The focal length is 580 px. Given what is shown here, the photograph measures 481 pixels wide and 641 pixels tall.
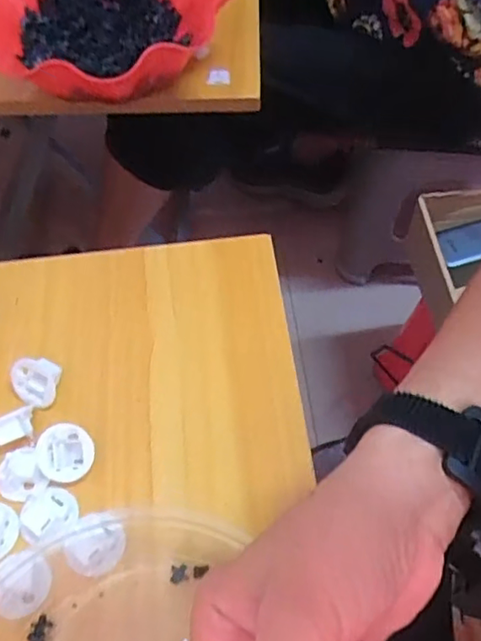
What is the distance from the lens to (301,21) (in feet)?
2.303

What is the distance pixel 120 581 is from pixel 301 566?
158 millimetres

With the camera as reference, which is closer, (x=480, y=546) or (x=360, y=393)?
(x=480, y=546)

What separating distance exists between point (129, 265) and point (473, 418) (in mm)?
278

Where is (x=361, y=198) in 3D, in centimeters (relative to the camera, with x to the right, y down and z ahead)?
(22.9, -23.0, 110.5)

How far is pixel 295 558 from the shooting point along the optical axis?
194mm

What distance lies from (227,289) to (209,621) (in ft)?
0.840

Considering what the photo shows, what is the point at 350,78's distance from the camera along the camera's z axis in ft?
2.429

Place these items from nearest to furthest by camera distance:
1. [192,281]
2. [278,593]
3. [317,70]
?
[278,593]
[192,281]
[317,70]

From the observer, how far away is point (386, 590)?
0.189 metres

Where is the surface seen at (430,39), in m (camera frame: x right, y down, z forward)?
(0.205, -0.303, 0.637)

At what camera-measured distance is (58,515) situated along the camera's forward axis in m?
0.326

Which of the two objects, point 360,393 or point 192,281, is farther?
point 360,393

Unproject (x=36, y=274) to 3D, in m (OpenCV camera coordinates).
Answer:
(-0.148, -0.033, 0.428)

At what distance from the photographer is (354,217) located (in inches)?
45.38

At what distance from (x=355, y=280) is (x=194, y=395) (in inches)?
28.32

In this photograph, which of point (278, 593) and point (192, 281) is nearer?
point (278, 593)

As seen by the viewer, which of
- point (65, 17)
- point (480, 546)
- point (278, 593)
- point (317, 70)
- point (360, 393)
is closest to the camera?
point (278, 593)

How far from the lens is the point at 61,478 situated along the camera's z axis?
33.7cm

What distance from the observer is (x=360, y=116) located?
0.775 meters

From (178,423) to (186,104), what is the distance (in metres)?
0.313

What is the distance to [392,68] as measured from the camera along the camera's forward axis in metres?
0.699

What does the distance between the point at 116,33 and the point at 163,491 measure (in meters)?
0.447
